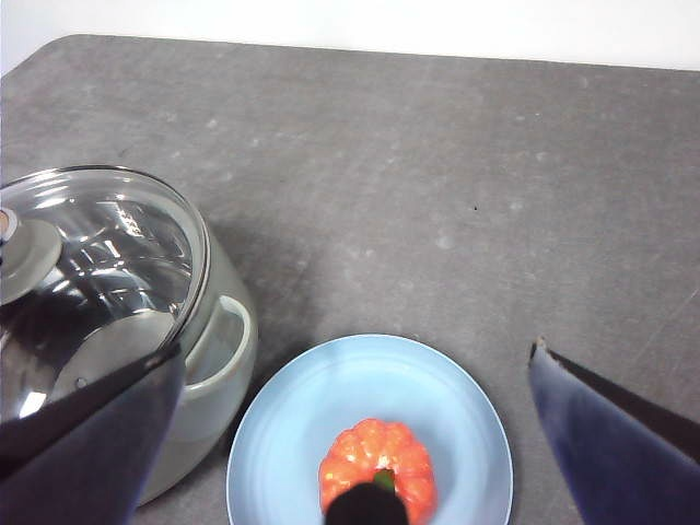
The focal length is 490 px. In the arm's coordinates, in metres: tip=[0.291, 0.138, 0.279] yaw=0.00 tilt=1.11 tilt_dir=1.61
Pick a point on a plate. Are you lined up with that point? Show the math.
Plate: pixel (329, 416)
Where the gripper would land if lowered vertically: (376, 486)
Gap right in the picture ≈ -0.042 m
Gap up in the picture ≈ 0.102 m
Picture right, in the arm's axes = (cos(yaw), sin(yaw)) = (cos(0.00), sin(0.00)) = (1.000, 0.000)
Picture up, in the arm's axes = (-sin(yaw), cos(yaw)) = (0.000, 1.000)
Move = gap right * picture right + gap up * picture up = -0.042 * (1.000, 0.000) + 0.102 * (0.000, 1.000) = (-0.042, 0.102) m
Target = tip + move = (0.291, 0.138) + (-0.042, 0.102) = (0.249, 0.240) m
Distance to move = sqrt((-0.042)^2 + 0.102^2) = 0.110 m
Lined up (within 0.02 m)? 0.110 >= 0.02, so no
